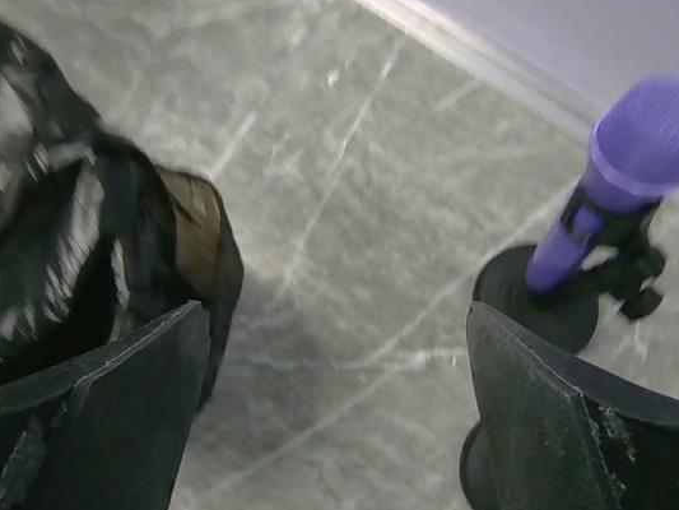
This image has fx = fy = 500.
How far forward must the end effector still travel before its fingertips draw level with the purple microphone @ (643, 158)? About 9.1 cm
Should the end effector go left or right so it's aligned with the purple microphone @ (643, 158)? Right
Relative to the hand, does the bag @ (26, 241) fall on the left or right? Left
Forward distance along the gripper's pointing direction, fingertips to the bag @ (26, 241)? About 4.3 cm
